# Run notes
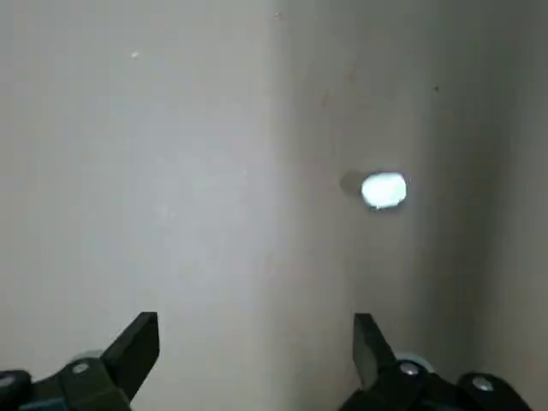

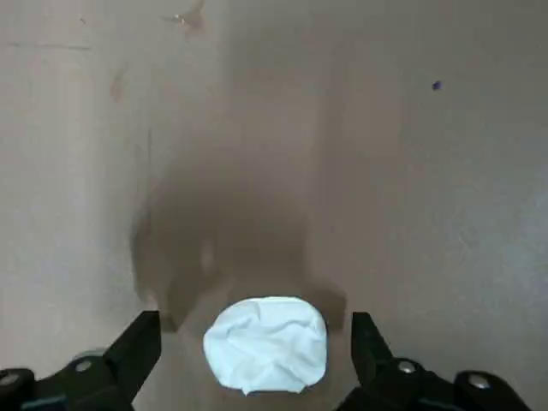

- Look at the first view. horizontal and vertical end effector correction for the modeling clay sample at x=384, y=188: 12.8 cm to the right; 4.6 cm up
